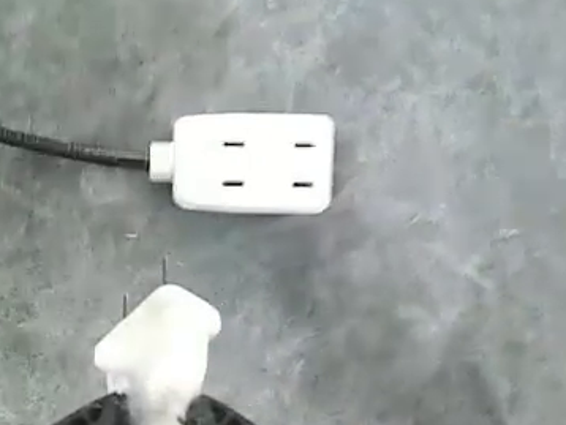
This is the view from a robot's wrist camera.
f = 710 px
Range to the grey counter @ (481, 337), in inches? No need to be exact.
10 in.

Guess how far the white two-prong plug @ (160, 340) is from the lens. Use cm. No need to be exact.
13 cm.

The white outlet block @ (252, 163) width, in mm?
31 mm.

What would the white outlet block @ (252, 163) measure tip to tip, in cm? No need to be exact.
6 cm.

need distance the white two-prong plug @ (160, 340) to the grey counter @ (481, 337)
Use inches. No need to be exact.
7 in.

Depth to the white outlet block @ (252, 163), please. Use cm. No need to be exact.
22 cm.

